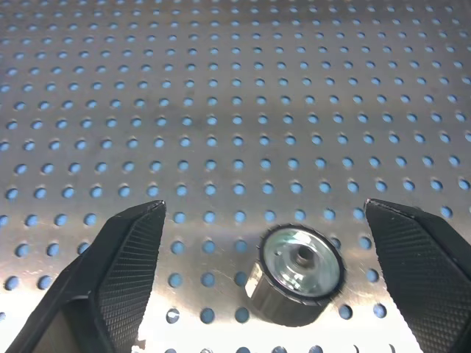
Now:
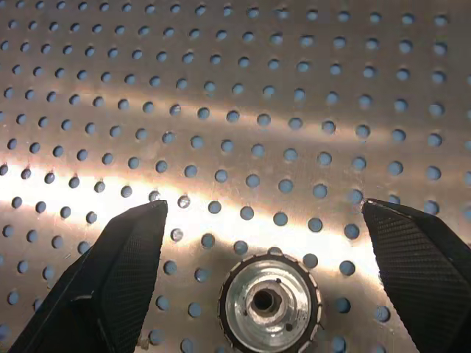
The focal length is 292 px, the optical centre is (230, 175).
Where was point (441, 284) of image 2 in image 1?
on the gripper
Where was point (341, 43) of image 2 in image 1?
[264, 162]
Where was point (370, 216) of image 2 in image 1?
on the gripper
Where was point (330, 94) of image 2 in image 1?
[266, 212]
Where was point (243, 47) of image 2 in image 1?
[173, 176]
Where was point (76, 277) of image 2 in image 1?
on the gripper
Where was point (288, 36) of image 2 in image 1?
[215, 160]
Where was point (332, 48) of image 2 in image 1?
[258, 167]
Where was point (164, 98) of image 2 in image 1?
hidden
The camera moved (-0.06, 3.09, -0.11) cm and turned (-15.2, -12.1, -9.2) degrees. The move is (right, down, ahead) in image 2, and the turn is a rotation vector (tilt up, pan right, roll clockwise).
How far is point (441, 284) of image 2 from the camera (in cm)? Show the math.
Same point in image 1: it moves with the camera, so can't triangulate
Estimated depth ~ 6.5 cm
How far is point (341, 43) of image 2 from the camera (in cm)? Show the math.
Same point in image 1: (264, 162)
Lens distortion: small
With the camera's turn undone = (264, 162) rotated by (15.2, 12.1, 9.2) degrees = (341, 90)
Shift in y = 90 - 43 = 47 px
Pixels from centre = 90 - 175 = -85 px
Depth = (focal length * move down - pixels from centre * move ahead) / shift = (292 * 3.09 - (-85) * (-0.11)) / 47 = (902.28 - 9.35) / 47 = 892.93 / 47 = 19.0 cm
